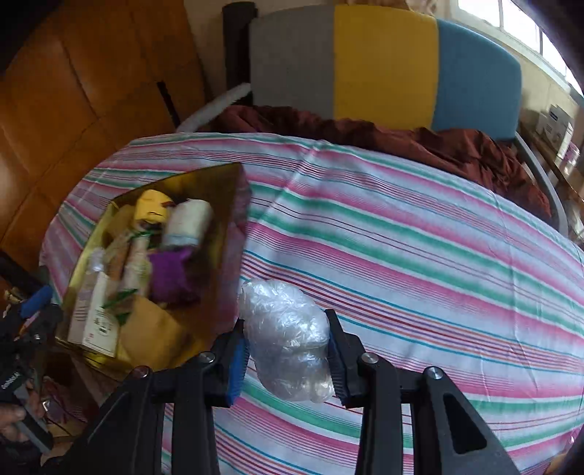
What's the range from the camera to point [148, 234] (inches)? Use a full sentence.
Relative to the camera, point [148, 234] sits at a depth of 10.6 inches.

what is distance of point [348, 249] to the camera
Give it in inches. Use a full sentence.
The estimated depth of point [348, 249] from the camera is 9.5 inches.

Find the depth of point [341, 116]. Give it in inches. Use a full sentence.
The camera sees point [341, 116] at a depth of 29.3 inches.

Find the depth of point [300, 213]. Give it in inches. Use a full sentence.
The camera sees point [300, 213] at a depth of 11.1 inches.

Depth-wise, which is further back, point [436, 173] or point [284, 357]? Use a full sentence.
Measured from the camera, the farther of point [436, 173] and point [284, 357] is point [436, 173].

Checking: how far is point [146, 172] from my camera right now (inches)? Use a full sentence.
The depth at point [146, 172] is 16.9 inches.

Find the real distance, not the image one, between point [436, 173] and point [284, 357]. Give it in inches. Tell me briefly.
Straight-line distance, point [436, 173] to point [284, 357]: 14.6 inches.

